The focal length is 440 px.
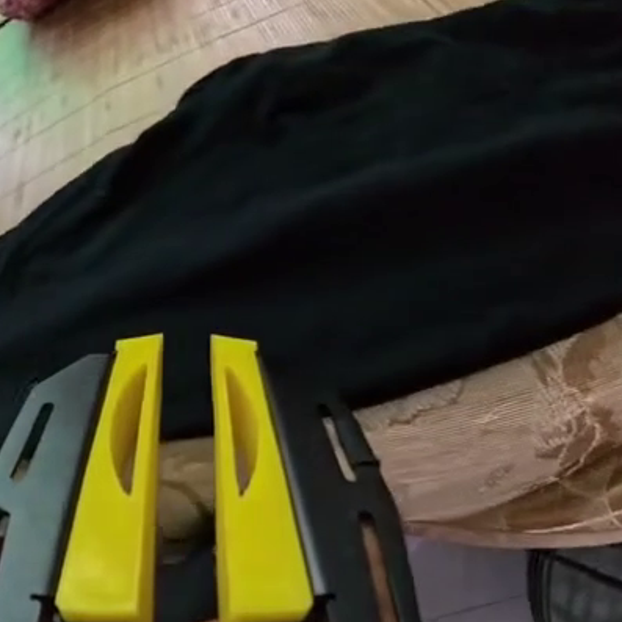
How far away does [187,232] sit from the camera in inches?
10.96

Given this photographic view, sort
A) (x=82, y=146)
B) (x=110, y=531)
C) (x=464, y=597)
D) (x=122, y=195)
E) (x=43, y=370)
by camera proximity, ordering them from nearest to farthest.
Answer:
1. (x=110, y=531)
2. (x=43, y=370)
3. (x=122, y=195)
4. (x=82, y=146)
5. (x=464, y=597)

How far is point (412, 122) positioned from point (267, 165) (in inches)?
3.93

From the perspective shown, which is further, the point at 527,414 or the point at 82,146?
the point at 82,146

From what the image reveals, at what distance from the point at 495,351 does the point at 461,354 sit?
1.8cm

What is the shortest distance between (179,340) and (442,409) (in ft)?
0.495

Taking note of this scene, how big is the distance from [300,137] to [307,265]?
101 millimetres

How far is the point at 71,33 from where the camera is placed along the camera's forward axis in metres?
0.504

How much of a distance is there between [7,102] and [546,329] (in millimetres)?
661

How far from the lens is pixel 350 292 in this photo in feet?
0.780

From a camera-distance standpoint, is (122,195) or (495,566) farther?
(495,566)

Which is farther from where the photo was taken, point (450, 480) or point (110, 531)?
point (450, 480)

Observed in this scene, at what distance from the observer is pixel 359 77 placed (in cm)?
29.7

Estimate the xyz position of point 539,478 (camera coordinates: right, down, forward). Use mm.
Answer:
(149, 98, 250)

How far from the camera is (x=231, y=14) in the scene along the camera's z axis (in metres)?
0.412

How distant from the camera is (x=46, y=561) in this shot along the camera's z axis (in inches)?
2.04

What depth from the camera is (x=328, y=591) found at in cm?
6.0

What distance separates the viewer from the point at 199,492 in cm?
23.3

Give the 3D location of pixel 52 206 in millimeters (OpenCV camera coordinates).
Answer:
(-211, -95, 319)

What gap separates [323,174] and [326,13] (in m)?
0.219

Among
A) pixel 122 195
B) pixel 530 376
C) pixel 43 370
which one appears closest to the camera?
pixel 530 376

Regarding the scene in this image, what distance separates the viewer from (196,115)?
0.311 meters

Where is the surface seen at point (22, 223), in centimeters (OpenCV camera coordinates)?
(-24.6, -8.5, 32.3)
